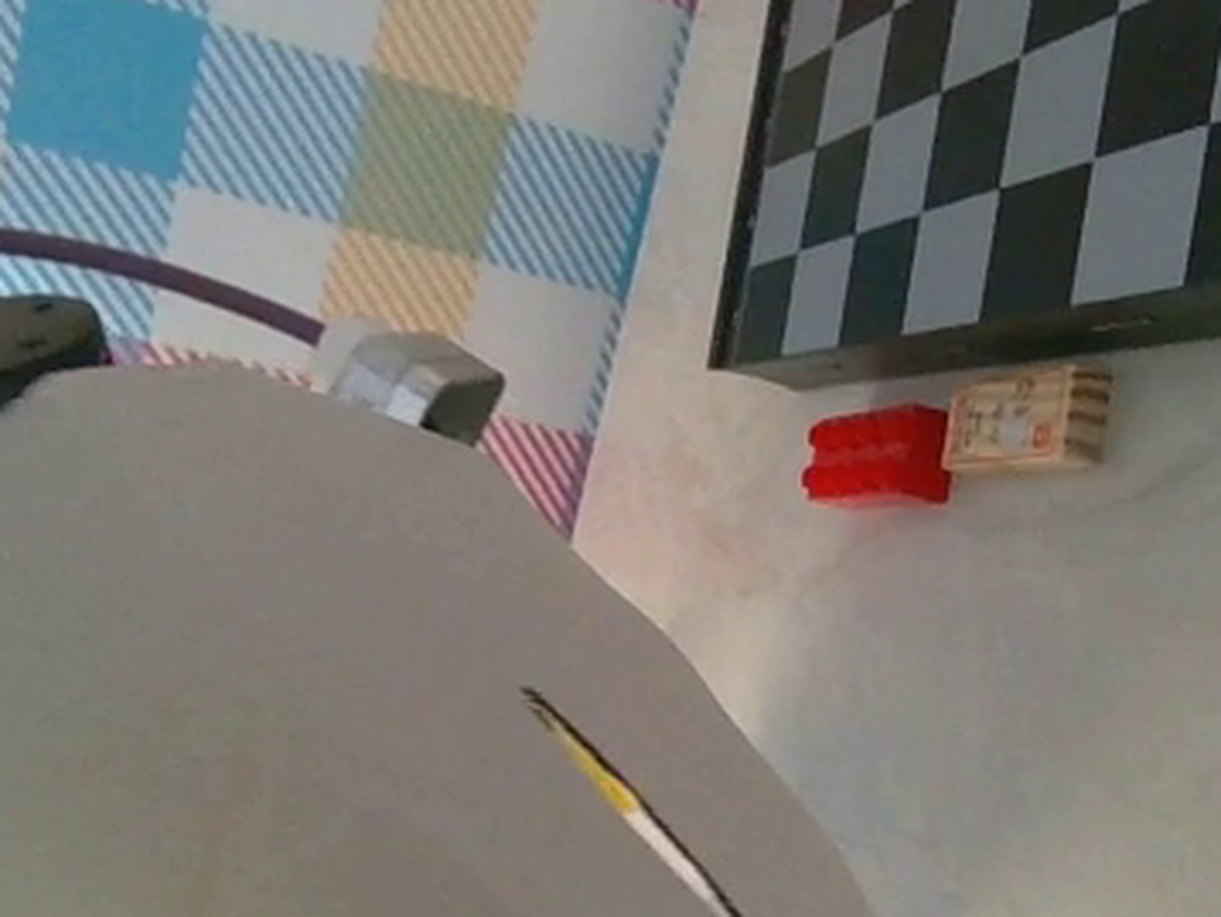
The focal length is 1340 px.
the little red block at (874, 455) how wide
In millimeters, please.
33
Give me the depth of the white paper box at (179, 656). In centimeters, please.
10.0
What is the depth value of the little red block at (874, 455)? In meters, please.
0.472
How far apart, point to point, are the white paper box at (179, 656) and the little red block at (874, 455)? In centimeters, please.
39.4
